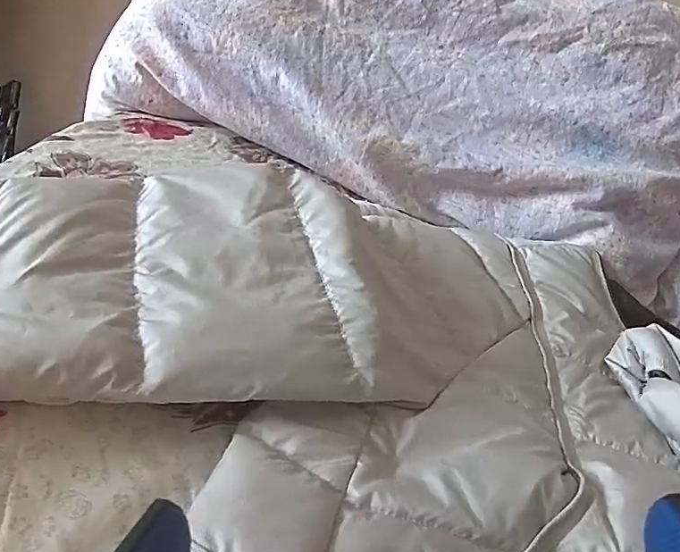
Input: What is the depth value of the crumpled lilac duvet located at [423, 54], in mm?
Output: 501 mm
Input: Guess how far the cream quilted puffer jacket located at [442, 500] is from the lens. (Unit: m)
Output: 0.206 m
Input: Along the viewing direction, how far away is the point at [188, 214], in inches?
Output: 12.1 in
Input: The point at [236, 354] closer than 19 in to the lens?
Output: yes
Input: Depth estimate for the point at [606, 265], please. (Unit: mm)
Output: 475 mm
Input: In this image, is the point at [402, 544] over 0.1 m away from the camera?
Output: yes
